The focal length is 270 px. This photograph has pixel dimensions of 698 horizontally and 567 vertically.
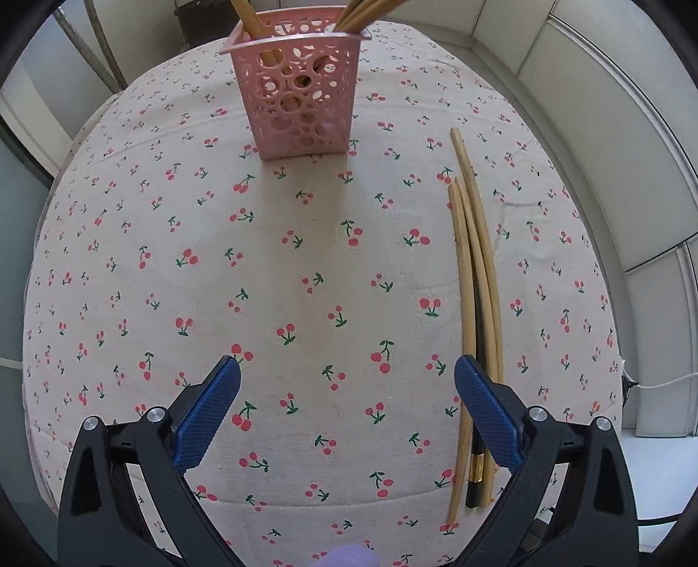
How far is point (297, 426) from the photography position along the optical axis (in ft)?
0.436

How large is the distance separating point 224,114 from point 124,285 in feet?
0.577

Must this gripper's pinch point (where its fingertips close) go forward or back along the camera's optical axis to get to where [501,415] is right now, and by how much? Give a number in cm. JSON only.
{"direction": "back", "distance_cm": 6.1}

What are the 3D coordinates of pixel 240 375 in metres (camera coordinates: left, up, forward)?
(0.049, -0.041, 0.109)

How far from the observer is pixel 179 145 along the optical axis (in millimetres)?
185

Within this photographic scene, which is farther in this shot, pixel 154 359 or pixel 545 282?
pixel 545 282

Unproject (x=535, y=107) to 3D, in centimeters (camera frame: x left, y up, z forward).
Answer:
(-62.5, 59.5, 59.0)

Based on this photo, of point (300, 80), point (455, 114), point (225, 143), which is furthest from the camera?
point (455, 114)

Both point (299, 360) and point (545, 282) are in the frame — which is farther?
point (545, 282)

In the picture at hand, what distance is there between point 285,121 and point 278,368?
0.153 metres

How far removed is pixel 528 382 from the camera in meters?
0.146

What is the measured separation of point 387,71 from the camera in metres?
0.218

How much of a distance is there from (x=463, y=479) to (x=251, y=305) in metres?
0.171

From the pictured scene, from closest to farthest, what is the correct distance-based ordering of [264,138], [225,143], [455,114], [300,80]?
1. [300,80]
2. [264,138]
3. [225,143]
4. [455,114]

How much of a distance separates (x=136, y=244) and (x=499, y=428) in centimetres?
24.1

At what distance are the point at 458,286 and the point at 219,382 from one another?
0.144 metres

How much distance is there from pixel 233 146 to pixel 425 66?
0.240 metres

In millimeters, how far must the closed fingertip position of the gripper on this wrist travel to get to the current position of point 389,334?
32

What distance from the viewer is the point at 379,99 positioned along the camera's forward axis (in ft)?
0.689

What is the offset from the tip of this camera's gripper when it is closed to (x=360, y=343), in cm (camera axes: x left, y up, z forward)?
(-0.7, 0.2, 1.8)

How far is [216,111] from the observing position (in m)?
0.198

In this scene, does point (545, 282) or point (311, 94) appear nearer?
point (311, 94)

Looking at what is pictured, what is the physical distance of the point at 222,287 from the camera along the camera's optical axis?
152 mm

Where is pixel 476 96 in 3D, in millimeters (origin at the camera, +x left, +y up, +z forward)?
(-150, 222, 233)

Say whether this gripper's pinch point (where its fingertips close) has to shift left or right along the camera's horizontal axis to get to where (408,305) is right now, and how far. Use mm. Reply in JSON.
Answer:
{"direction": "right", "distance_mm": 35}

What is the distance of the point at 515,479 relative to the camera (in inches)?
1.68

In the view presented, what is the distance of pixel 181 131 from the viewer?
0.627 feet
